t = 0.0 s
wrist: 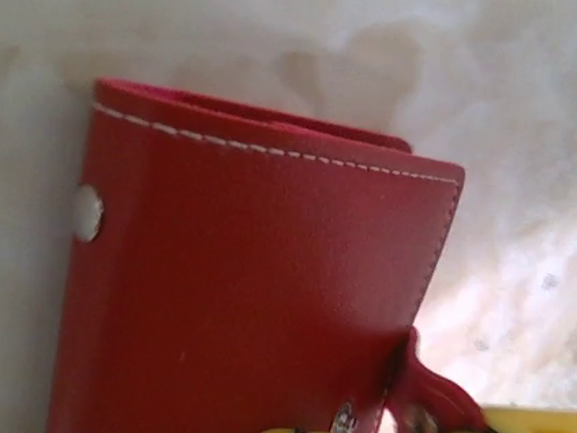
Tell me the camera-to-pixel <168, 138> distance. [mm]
64 millimetres.
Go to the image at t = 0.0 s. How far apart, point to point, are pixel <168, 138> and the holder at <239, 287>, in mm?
23 millimetres.
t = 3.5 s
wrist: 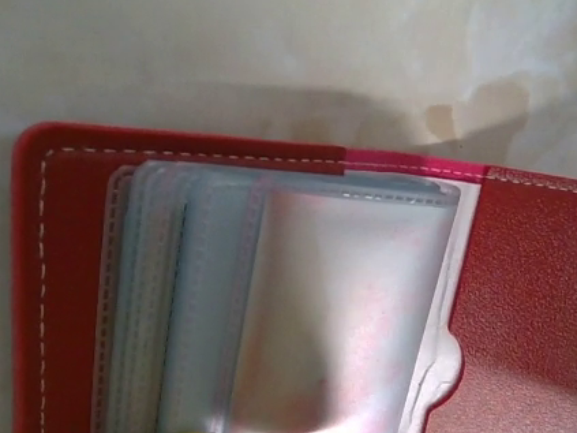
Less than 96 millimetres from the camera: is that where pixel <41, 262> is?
Yes.
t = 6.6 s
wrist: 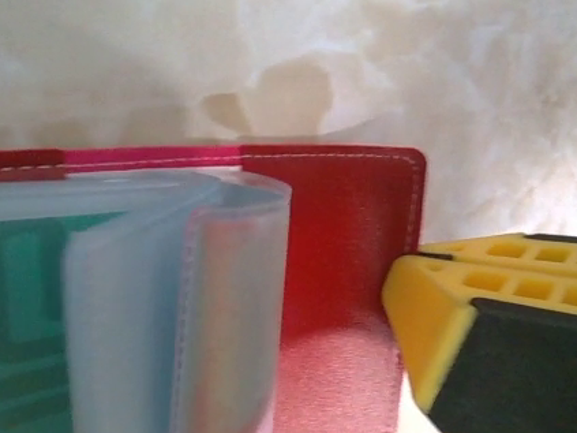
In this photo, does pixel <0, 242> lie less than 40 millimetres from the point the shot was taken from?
No.
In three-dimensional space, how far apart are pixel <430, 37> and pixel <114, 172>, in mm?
111 millimetres.
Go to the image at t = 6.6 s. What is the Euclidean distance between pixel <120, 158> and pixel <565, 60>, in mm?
211 millimetres.
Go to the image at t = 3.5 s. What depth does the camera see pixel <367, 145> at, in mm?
113 millimetres.
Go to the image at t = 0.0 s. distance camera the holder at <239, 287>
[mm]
75 millimetres.
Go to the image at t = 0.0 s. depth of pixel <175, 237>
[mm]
68 millimetres.
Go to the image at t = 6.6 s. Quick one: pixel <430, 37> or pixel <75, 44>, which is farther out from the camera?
Pixel <430, 37>.
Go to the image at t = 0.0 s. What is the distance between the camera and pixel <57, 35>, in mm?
68 millimetres.
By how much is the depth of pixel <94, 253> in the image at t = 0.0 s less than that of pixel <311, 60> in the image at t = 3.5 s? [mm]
30 millimetres.
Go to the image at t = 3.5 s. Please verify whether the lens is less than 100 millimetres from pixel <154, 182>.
Yes.
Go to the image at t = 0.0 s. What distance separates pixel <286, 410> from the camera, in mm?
90 millimetres.
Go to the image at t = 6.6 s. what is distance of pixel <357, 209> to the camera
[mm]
145 millimetres.
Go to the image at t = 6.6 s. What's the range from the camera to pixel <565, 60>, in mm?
238 millimetres.
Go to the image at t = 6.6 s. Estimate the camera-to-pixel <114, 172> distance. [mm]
105 millimetres.
